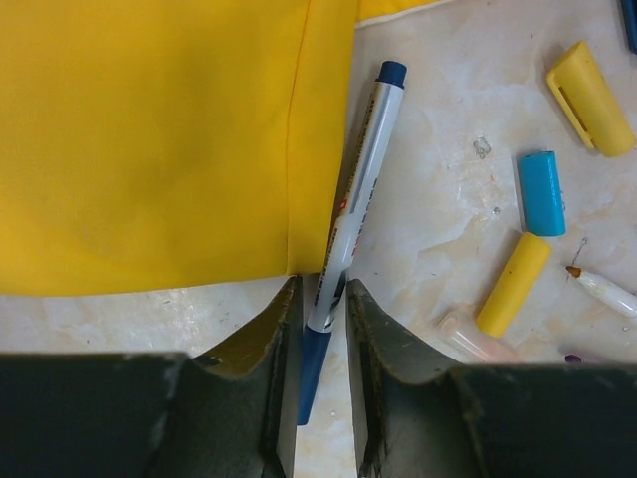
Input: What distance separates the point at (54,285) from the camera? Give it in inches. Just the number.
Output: 4.9
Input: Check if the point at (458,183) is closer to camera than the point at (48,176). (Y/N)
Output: N
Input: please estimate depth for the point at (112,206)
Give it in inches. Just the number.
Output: 4.5
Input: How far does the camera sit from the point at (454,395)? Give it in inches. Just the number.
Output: 1.3
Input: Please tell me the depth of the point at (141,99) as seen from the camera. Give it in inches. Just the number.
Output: 4.1
